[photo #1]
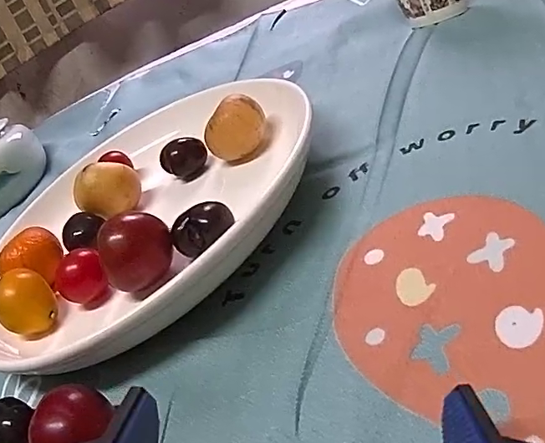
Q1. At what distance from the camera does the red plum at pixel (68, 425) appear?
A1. About 17.1 cm.

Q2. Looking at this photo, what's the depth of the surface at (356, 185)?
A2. About 25.6 cm.

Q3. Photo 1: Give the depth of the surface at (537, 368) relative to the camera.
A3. About 13.7 cm.

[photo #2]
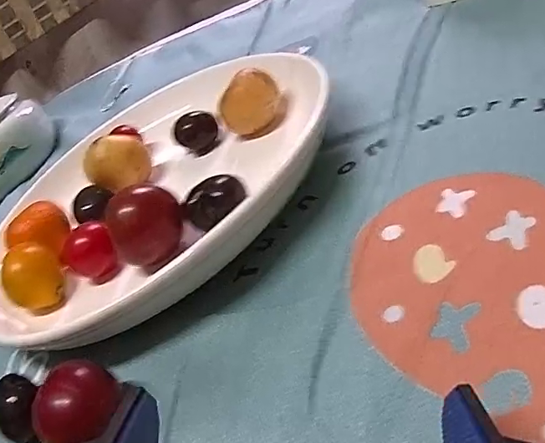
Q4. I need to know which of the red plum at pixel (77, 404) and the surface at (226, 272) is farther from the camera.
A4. The surface at (226, 272).

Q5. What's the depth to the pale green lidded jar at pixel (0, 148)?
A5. About 48.5 cm.

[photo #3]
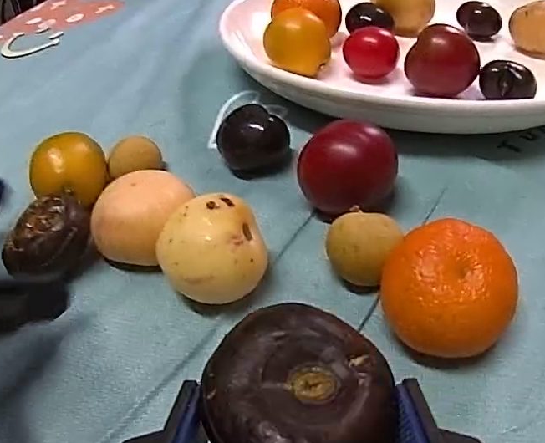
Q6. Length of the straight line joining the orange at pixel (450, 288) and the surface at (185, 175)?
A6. About 14.7 cm.

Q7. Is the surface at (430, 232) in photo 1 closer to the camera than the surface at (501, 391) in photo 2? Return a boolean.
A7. False

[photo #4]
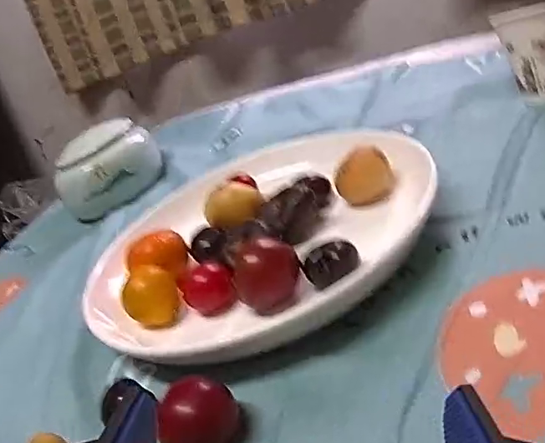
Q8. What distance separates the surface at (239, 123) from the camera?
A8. About 67.2 cm.

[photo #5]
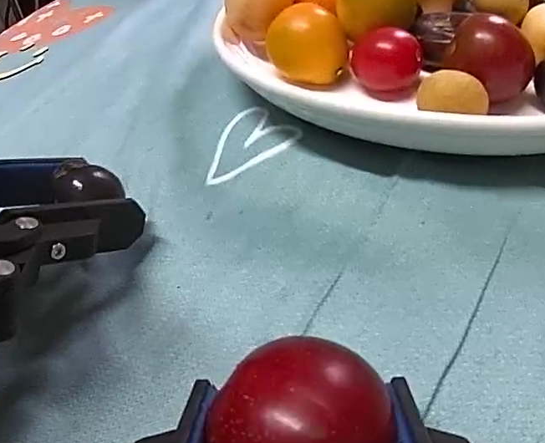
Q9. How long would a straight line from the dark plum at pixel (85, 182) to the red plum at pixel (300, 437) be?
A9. About 12.0 cm.

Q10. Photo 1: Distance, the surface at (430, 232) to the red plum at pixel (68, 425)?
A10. About 16.1 cm.

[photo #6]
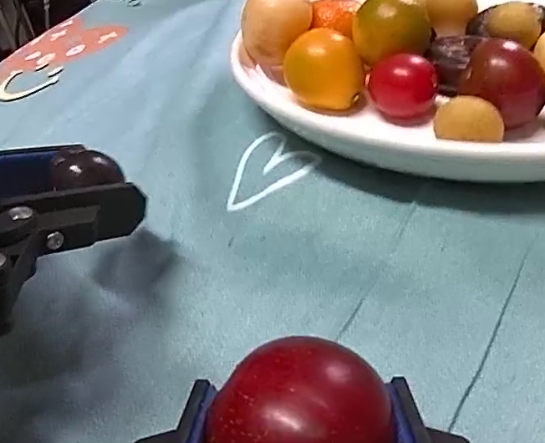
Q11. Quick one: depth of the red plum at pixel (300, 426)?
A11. About 9.0 cm.

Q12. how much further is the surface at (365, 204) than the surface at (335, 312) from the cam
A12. About 3.2 cm.

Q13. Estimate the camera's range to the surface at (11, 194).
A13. About 17.2 cm.

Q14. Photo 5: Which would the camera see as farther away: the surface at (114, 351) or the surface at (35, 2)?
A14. The surface at (35, 2).

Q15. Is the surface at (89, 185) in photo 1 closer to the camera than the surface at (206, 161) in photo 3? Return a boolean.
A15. False

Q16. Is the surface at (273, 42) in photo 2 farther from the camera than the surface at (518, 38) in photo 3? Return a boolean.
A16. True

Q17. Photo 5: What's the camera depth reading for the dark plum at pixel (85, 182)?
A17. About 17.1 cm.

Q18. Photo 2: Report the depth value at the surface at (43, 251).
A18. About 26.9 cm.

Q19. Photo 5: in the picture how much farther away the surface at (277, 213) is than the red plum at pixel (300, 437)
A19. About 10.3 cm.

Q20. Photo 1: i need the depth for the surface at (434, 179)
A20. About 22.8 cm.

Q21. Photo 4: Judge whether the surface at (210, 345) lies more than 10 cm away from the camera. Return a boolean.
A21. True

